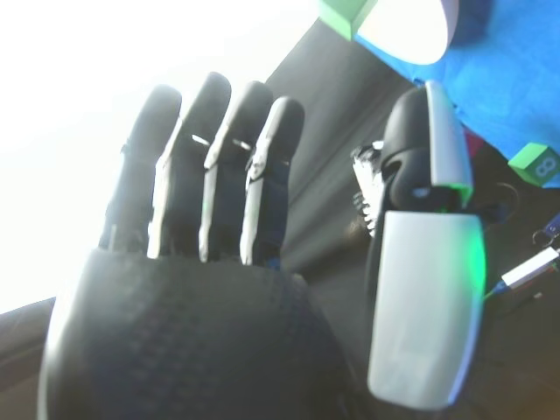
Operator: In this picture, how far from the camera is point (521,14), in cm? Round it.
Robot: The camera is 17 cm from point (521,14).
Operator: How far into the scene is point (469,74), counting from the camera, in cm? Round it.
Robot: Roughly 27 cm from the viewpoint.
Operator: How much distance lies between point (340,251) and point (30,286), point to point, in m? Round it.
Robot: ~0.71 m
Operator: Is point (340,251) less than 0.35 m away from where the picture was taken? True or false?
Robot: False.
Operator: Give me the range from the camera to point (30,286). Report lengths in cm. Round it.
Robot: Looks like 61 cm.
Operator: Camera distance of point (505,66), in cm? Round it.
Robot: 22 cm or so.
